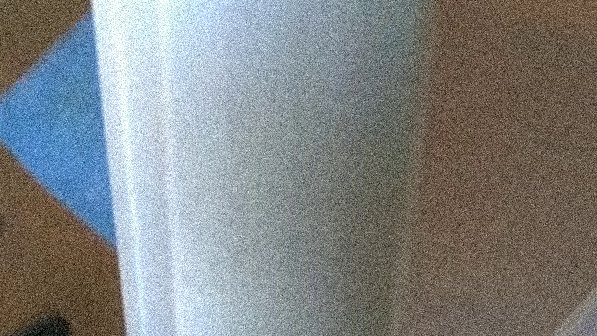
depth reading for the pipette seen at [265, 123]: 1.9 inches.
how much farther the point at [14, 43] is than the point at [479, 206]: 10.2 inches.
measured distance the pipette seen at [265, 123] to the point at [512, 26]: 19.4 inches.
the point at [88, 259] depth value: 19.6 inches.
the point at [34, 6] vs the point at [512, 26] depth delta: 8.6 inches.
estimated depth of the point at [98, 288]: 18.9 inches.
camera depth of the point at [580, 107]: 17.6 inches.
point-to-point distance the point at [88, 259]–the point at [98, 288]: 1.1 inches.
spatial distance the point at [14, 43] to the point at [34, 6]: 2.3 inches.
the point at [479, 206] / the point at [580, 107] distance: 4.0 inches.
